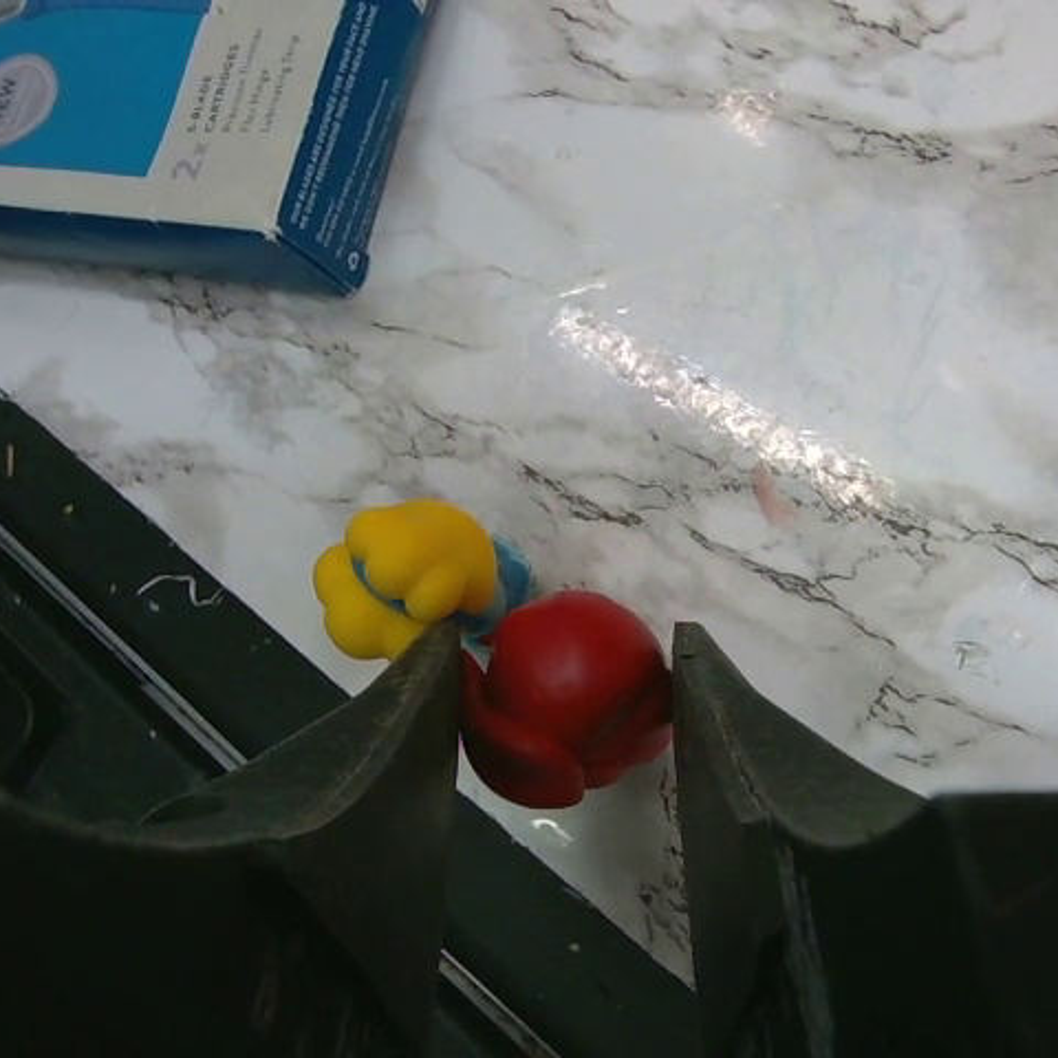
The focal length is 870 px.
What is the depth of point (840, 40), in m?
0.190
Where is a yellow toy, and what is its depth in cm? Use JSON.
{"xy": [415, 563], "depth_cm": 14.4}
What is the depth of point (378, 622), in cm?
15.0
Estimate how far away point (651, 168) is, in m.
0.198
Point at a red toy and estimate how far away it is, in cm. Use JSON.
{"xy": [567, 710], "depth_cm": 13.5}
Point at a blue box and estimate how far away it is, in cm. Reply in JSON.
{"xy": [206, 137], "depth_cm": 19.5}
